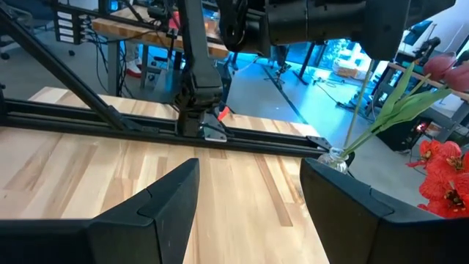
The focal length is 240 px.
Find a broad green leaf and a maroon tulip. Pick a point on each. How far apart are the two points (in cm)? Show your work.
Broad green leaf: pixel (398, 92), depth ≈ 37.3 cm
Maroon tulip: pixel (438, 65), depth ≈ 35.4 cm
Difference across the image ≈ 6.0 cm
Depth difference = 37.3 - 35.4 = 1.9 cm
Total distance = sqrt(difference across the image^2 + depth difference^2) = sqrt(6.0^2 + 1.9^2) = 6.3 cm
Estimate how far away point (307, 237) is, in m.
0.391
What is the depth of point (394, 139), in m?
2.885
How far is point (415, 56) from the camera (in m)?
3.307
